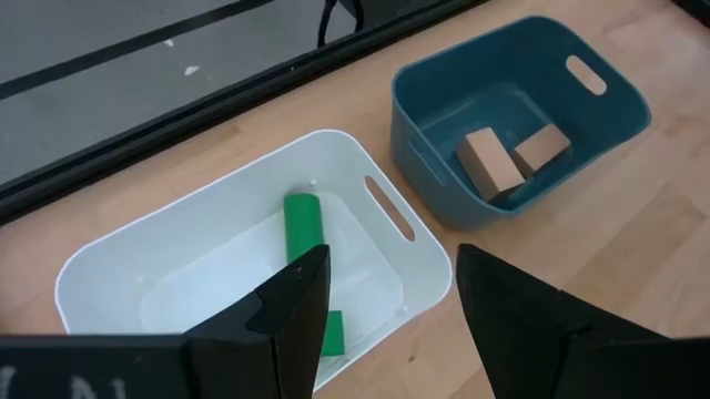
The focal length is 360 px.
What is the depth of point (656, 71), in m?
0.448
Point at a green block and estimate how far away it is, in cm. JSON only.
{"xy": [334, 341], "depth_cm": 24.5}
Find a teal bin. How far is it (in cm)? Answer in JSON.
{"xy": [496, 83], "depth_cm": 38.8}
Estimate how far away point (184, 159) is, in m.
0.320
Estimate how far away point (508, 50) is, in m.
0.357
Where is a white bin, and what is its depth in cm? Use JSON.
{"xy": [161, 273], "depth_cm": 26.7}
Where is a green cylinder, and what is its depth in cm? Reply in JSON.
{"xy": [302, 203], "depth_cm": 29.0}
